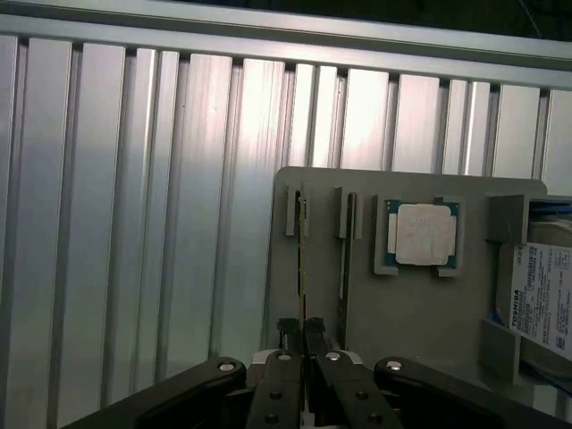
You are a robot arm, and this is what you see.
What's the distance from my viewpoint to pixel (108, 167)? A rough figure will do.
About 26 cm

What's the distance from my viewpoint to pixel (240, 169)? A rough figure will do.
About 26 cm

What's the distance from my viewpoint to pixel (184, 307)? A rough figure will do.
About 26 cm

